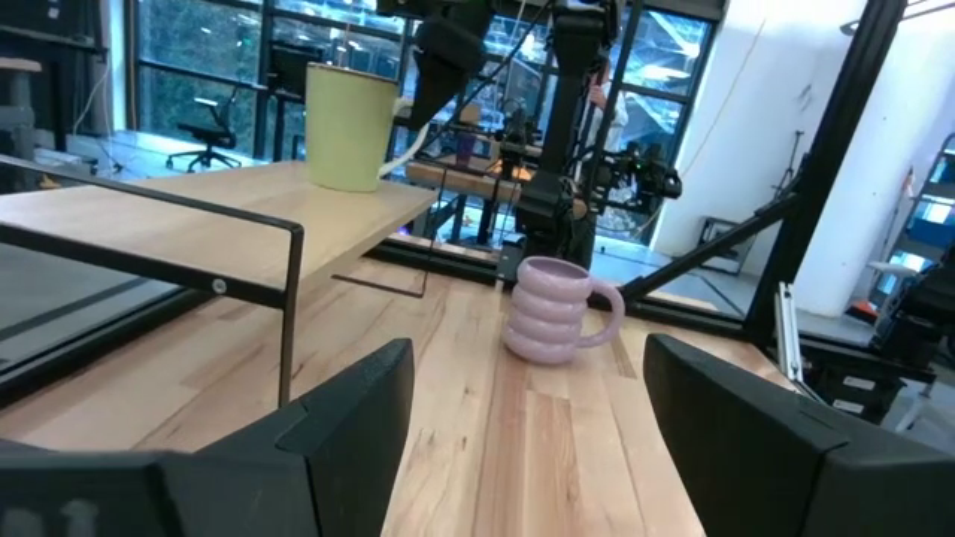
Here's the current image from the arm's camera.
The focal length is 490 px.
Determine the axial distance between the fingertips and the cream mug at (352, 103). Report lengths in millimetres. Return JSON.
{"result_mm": 404}
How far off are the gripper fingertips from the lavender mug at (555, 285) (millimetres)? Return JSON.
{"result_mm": 413}
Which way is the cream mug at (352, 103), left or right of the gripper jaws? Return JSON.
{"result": "left"}
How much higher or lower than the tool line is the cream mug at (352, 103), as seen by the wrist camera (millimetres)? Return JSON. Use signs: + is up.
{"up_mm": 51}
